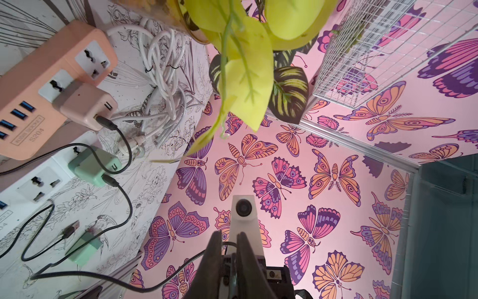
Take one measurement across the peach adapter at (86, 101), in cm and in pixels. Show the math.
Physical size ≈ 4.3 cm
Edges: (76, 122), (94, 86)
Size in pixels = √((94 - 76)² + (122 - 86)²) = 40 px
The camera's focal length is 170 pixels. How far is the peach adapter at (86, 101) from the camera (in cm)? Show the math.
Depth = focal length · physical size / size in pixels = 170 · 4.3 / 40 = 18.3 cm
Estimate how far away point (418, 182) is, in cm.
70.6
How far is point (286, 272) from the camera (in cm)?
19.4
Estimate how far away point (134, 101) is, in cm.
34.1
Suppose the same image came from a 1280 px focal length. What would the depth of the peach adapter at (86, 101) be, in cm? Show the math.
Depth = focal length · physical size / size in pixels = 1280 · 4.3 / 40 = 137.6 cm
